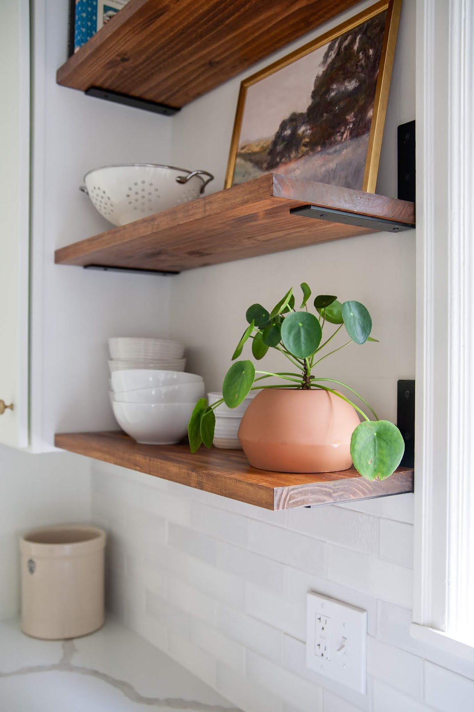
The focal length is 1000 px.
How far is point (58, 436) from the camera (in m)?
1.844
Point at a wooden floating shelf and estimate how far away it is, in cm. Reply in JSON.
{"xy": [231, 472], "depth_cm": 137.5}
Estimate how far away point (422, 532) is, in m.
1.374
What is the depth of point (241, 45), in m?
1.681
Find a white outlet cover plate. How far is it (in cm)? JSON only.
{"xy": [337, 641], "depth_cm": 151.9}
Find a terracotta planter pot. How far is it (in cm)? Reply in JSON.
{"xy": [298, 431], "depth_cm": 134.0}
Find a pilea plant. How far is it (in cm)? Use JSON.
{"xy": [305, 361], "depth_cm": 140.9}
